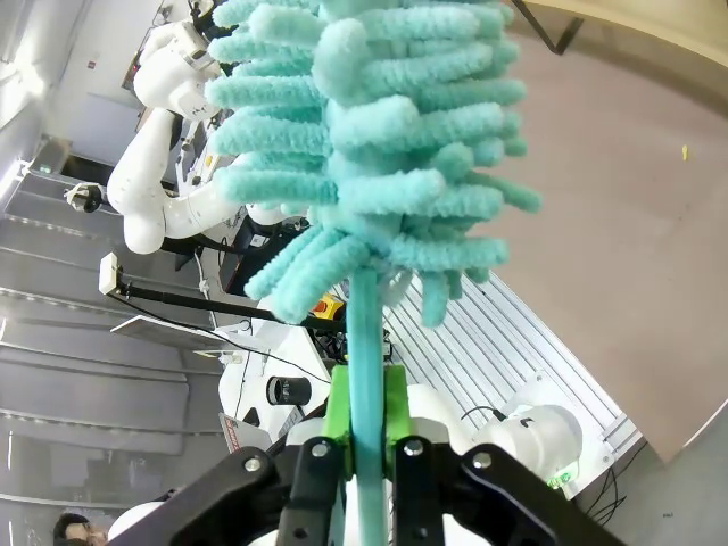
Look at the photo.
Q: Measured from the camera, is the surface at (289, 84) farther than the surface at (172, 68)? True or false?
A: false
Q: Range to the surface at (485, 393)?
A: Close to 818 millimetres.
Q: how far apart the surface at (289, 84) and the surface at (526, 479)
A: Just about 114 millimetres.
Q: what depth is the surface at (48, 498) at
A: It's 2025 millimetres away.
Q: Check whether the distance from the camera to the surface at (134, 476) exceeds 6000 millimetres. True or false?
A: false
